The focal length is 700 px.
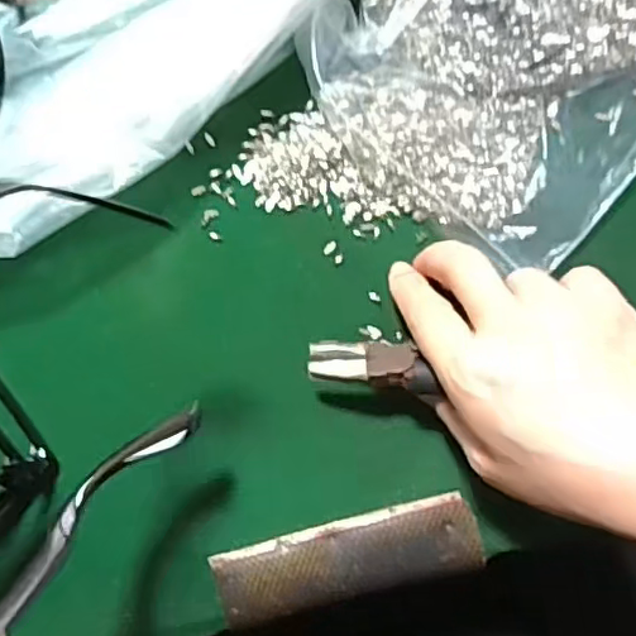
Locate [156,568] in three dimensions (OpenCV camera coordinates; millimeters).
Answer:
(-76, 117, 315)

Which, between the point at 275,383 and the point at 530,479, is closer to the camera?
the point at 530,479

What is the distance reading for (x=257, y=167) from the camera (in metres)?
0.338

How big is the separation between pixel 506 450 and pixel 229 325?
0.135 metres

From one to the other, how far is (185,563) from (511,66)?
267 millimetres

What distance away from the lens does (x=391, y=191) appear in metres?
0.339

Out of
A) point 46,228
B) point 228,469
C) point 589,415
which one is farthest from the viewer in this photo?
point 228,469

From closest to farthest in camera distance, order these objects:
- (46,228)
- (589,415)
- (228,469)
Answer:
(589,415), (46,228), (228,469)

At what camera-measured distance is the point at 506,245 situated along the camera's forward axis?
1.101 feet

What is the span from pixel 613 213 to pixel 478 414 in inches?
5.13

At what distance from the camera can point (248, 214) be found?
1.106ft

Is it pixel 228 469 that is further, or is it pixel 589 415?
pixel 228 469

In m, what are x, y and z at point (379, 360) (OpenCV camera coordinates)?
(0.025, 0.019, 0.308)

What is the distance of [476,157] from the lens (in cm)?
33.5

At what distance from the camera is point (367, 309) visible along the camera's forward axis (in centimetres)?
33.5

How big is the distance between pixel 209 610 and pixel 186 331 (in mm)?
129

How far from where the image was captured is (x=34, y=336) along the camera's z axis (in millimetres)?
326

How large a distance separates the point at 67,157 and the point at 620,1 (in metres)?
0.248

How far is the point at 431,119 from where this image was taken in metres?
0.335

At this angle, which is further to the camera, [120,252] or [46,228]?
[120,252]

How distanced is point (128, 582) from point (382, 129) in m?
0.240

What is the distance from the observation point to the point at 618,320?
0.275m

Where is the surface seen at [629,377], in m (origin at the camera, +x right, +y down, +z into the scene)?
(0.104, 0.021, 0.262)
